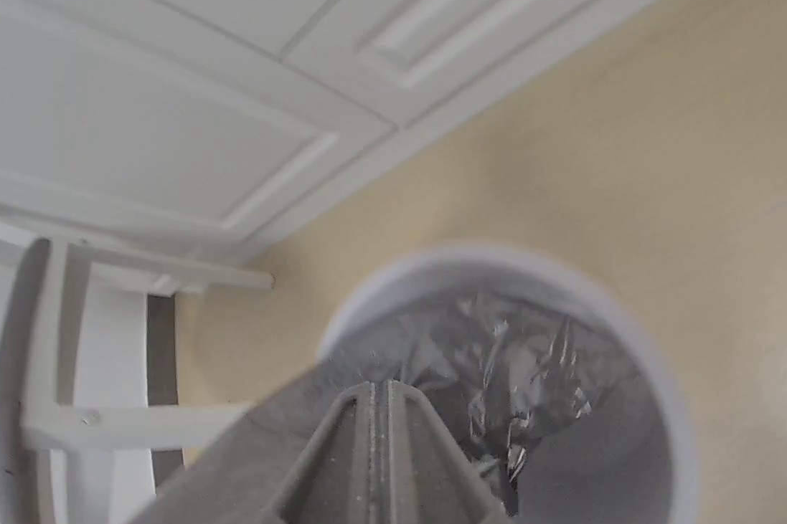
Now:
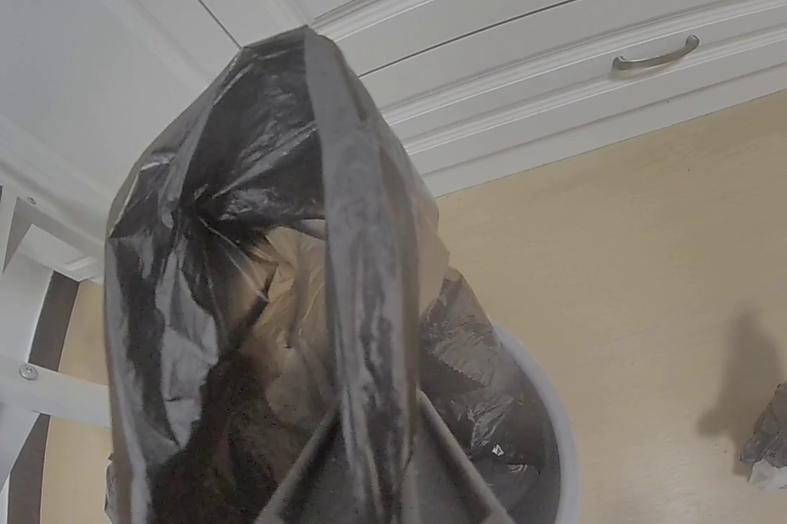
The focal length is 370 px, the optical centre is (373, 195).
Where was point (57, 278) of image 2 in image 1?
[151, 299]
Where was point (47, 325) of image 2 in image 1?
[157, 343]
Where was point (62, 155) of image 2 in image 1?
[94, 190]
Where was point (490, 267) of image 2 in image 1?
[565, 173]
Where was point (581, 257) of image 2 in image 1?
[670, 136]
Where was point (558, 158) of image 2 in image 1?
[612, 23]
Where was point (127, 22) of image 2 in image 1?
[78, 43]
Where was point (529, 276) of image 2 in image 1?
[612, 173]
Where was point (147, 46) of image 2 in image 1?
[108, 57]
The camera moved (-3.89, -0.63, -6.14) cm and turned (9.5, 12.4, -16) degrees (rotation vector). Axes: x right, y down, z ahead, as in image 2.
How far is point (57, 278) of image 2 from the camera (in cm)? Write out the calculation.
In image 1: (151, 299)
Lens distortion: too large to triangulate
Estimated depth ~ 85.3 cm
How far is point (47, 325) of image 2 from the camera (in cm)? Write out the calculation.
In image 1: (157, 343)
Lens distortion: too large to triangulate
Estimated depth ~ 79.0 cm
